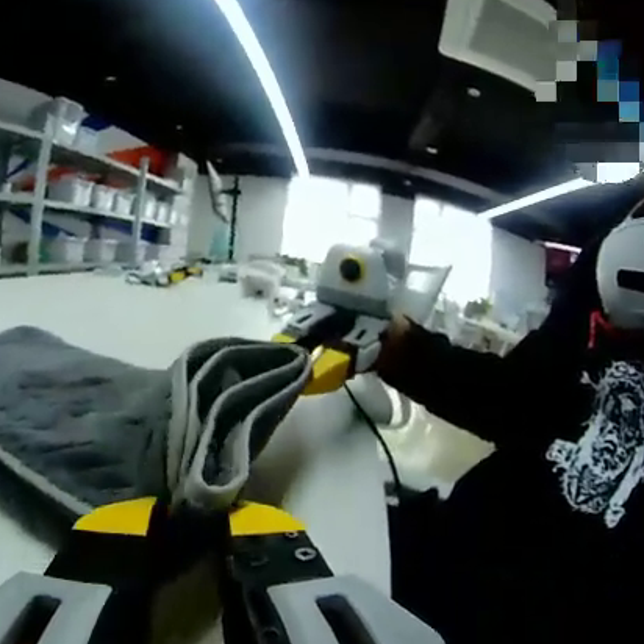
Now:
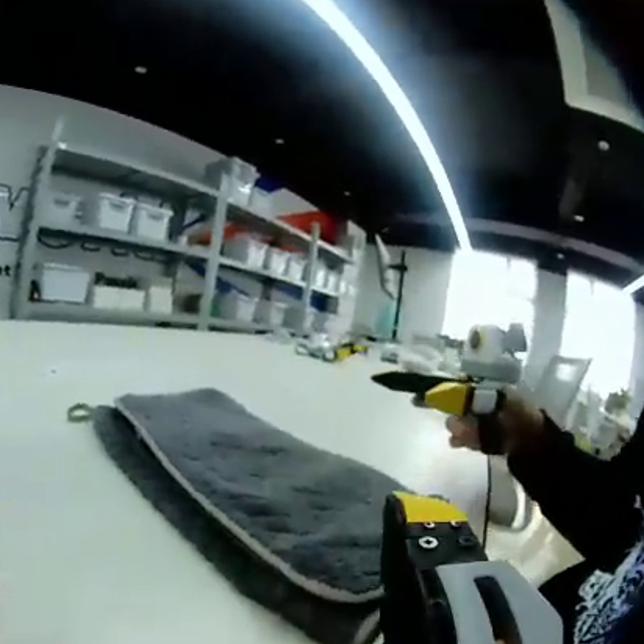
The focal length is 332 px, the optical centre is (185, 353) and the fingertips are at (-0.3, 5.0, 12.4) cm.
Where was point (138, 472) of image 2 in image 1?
out of view
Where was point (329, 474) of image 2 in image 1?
[162, 396]
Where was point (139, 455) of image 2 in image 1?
out of view
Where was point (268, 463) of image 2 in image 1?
[89, 398]
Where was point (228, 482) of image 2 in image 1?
[42, 431]
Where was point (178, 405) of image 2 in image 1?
out of view
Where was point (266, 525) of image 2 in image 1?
[96, 482]
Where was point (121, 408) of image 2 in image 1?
out of view
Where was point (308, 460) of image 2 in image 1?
[138, 385]
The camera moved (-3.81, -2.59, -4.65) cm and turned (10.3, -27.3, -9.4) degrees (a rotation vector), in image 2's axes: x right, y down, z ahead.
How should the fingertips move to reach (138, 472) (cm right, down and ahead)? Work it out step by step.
In image 1: out of view, so can't triangulate
Depth ≈ 26.7 cm
Right of the camera ≈ -4.0 cm
Down from the camera ≈ 10.1 cm
From the fingertips = (right, down, depth) − fingertips = (-4.0, 10.1, 26.7) − (-0.3, 5.0, 12.4) = (-3.7, 5.1, 14.3) cm
Between the fingers? no
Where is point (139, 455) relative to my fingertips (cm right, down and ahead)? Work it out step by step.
In image 1: out of view, so can't triangulate
Depth ≈ 28.7 cm
Right of the camera ≈ -4.1 cm
Down from the camera ≈ 9.2 cm
From the fingertips = (right, down, depth) − fingertips = (-4.1, 9.2, 28.7) − (-0.3, 5.0, 12.4) = (-3.8, 4.2, 16.3) cm
Between the fingers? no
